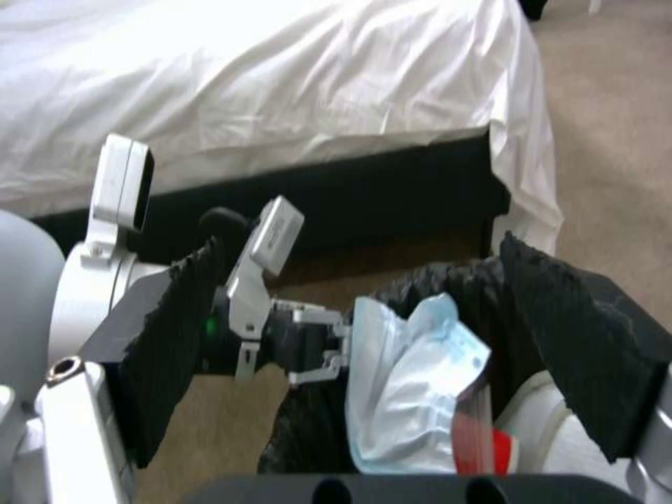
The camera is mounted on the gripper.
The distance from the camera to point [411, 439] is 23.3 centimeters.
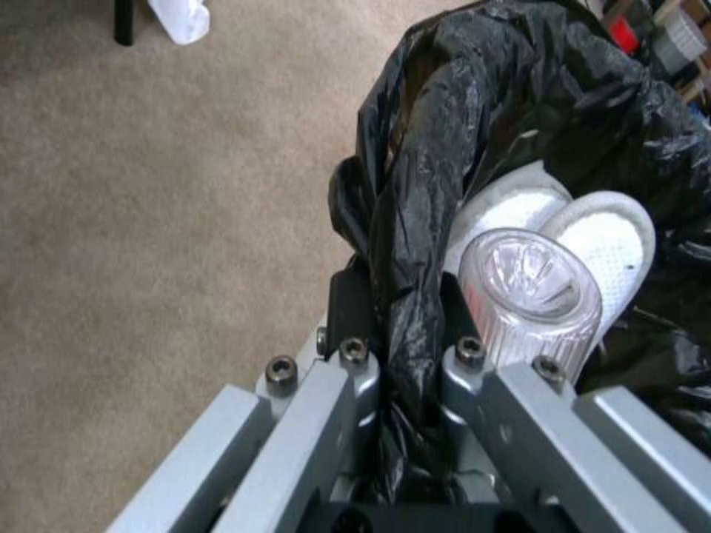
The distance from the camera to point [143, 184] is 50.4 centimeters.
